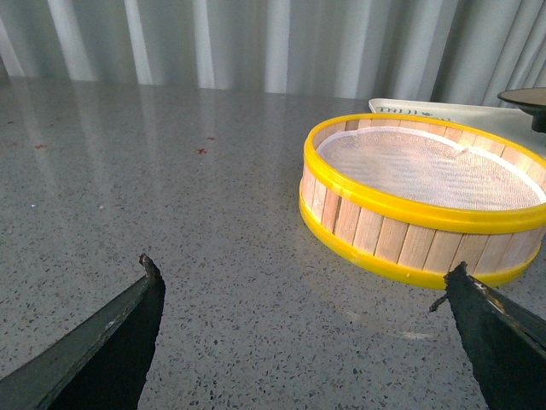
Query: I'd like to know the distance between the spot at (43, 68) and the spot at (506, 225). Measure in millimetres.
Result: 927 millimeters
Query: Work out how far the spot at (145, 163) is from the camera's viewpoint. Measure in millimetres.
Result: 412 millimeters
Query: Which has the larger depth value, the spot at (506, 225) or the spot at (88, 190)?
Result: the spot at (88, 190)
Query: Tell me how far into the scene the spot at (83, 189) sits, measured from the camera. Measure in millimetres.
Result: 353 millimeters
